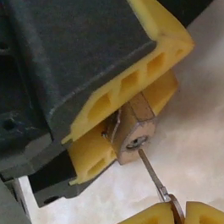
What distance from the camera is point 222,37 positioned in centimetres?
15.2

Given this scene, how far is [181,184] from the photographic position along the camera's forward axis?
149 mm

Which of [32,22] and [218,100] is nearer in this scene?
[32,22]

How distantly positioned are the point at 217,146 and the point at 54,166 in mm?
66

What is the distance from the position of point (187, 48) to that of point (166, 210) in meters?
0.06

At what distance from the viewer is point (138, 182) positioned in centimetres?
17.4

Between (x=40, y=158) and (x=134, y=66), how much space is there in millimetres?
36

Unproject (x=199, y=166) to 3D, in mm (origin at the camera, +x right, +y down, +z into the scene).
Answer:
(38, 24, 144)

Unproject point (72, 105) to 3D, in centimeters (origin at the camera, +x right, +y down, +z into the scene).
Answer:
(-1.0, -0.2, 8.9)

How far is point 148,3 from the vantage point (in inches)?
4.29

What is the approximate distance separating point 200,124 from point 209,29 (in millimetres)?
50

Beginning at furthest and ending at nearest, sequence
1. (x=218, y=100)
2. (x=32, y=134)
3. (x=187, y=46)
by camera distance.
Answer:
(x=218, y=100), (x=187, y=46), (x=32, y=134)

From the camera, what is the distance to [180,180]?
0.494 feet

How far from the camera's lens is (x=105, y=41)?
0.10 meters

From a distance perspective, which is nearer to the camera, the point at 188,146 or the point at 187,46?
the point at 187,46

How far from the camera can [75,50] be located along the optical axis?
0.09 meters

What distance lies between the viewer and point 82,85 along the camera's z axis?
0.09 m

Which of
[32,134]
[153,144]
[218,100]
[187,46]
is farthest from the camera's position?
[153,144]

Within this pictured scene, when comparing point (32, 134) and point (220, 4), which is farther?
point (220, 4)

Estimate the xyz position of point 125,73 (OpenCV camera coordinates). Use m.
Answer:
(0.004, -0.011, 0.097)

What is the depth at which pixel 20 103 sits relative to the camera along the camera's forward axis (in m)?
0.09

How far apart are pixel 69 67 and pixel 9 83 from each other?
0.02 meters
